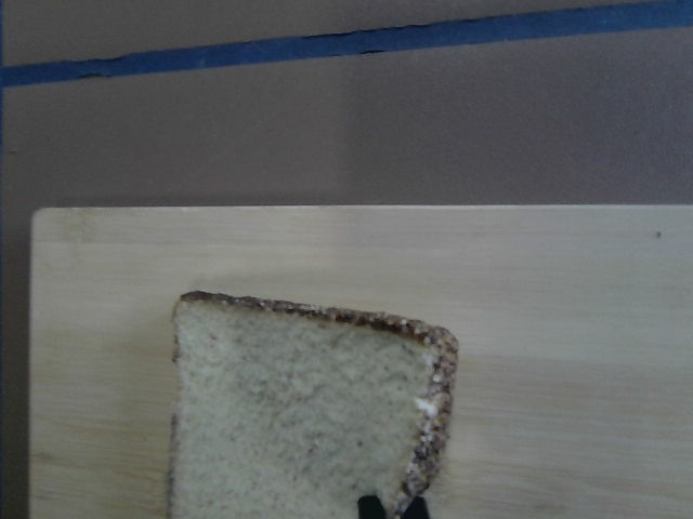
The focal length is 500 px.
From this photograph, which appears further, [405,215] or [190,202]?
[190,202]

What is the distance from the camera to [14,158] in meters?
0.245

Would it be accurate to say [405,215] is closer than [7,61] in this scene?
Yes

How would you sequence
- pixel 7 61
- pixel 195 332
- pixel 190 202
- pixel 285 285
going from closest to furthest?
pixel 195 332 → pixel 285 285 → pixel 190 202 → pixel 7 61

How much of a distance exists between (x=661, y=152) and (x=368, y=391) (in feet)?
0.456

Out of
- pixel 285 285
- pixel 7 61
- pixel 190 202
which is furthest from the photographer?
pixel 7 61

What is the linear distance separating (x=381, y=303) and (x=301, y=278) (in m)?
0.033

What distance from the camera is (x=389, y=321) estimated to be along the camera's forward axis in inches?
5.94

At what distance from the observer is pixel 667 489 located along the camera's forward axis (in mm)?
170

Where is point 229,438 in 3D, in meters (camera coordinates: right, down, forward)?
(-0.041, 0.062, 0.172)

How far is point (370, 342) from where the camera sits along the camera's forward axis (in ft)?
0.496

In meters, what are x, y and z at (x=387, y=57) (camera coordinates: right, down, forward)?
(0.016, -0.083, 0.206)

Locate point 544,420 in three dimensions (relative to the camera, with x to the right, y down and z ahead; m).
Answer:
(0.070, 0.058, 0.178)

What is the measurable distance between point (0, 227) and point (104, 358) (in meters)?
0.093

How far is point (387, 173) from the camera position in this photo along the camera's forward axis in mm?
206

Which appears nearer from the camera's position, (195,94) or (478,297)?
(478,297)

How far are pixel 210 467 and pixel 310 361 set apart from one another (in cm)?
5.6

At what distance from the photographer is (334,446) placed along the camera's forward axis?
156 mm

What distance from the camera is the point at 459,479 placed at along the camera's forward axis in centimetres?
18.4

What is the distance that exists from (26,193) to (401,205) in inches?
7.25

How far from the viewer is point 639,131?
0.186 meters

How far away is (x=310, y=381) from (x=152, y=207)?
10.9 centimetres

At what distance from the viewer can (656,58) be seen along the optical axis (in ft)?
0.607
